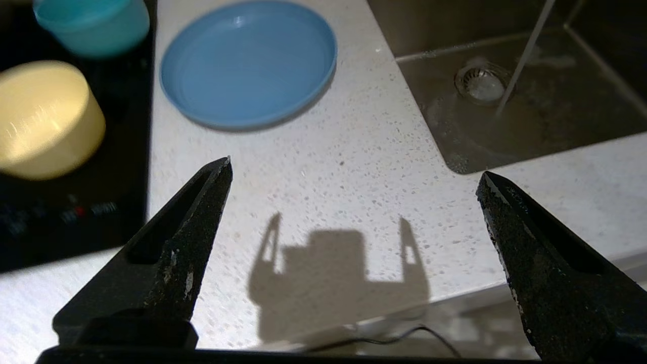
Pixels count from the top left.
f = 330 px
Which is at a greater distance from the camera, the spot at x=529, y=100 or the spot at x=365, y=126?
The spot at x=529, y=100.
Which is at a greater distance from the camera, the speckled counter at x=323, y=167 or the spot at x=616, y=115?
The spot at x=616, y=115.
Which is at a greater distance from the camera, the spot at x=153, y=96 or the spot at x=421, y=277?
The spot at x=153, y=96.
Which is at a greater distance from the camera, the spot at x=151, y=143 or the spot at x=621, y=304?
The spot at x=151, y=143.
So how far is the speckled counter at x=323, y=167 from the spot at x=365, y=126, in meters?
~0.066 metres.
